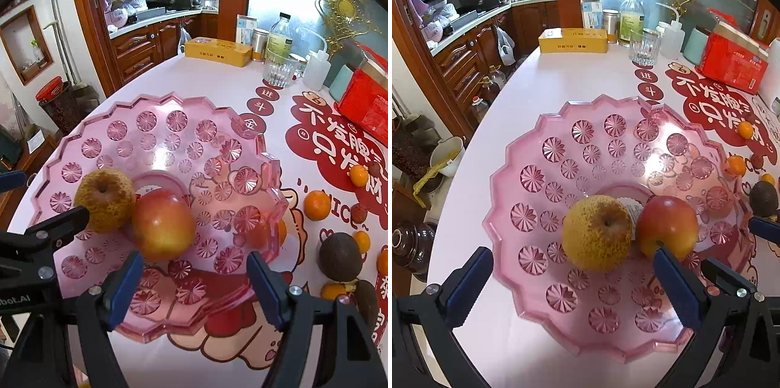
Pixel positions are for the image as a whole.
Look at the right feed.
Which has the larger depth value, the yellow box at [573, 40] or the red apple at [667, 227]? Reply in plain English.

Checking the yellow box at [573, 40] against the red apple at [667, 227], the farther from the camera turns out to be the yellow box.

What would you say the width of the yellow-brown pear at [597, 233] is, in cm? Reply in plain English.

From the image, the width of the yellow-brown pear at [597, 233] is estimated at 6.1 cm.

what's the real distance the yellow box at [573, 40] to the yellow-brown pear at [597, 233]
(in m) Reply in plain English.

The distance of the yellow box at [573, 40] from the yellow-brown pear at [597, 233] is about 0.496 m.

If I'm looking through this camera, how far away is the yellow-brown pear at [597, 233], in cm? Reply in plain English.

Looking through the camera, the yellow-brown pear at [597, 233] is about 15.0 cm away.

